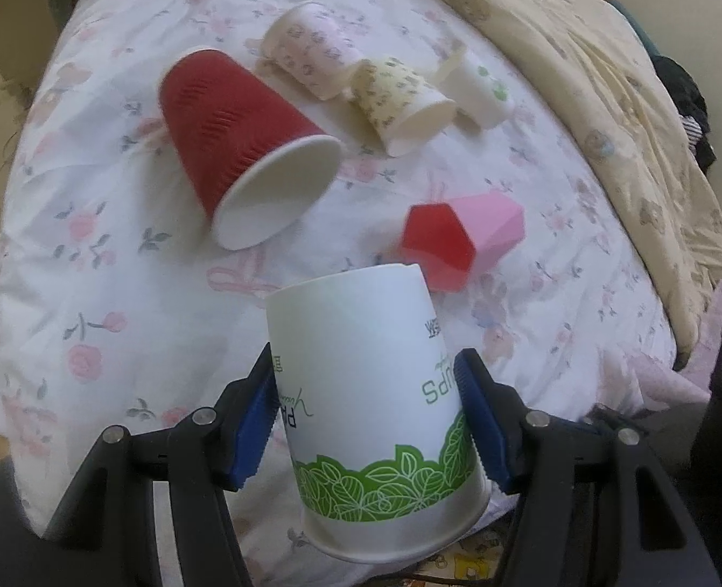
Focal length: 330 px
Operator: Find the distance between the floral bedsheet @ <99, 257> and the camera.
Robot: 152 millimetres.
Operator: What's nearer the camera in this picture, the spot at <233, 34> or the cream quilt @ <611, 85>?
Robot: The spot at <233, 34>.
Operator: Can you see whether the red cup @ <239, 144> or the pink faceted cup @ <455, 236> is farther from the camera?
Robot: The pink faceted cup.
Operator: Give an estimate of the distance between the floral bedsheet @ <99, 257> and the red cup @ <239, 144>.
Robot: 113 millimetres.
